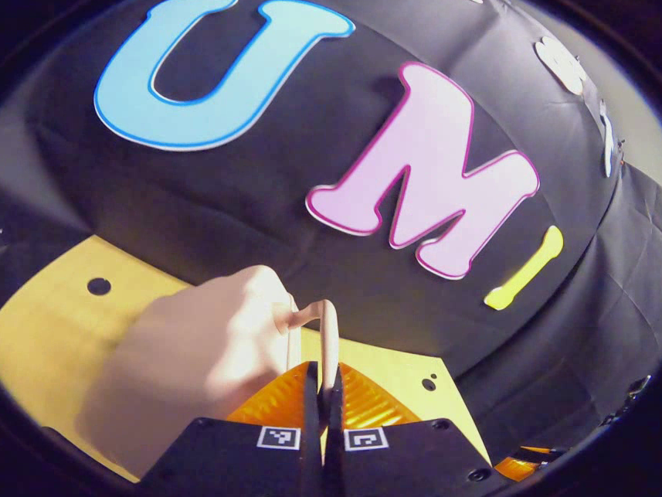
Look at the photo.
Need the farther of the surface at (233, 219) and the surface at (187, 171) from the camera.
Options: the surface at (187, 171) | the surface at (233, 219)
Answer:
the surface at (233, 219)
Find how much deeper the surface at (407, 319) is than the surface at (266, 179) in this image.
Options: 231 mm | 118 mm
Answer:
231 mm
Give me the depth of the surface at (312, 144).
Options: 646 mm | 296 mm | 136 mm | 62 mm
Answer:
296 mm
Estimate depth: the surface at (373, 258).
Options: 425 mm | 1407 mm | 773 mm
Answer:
425 mm
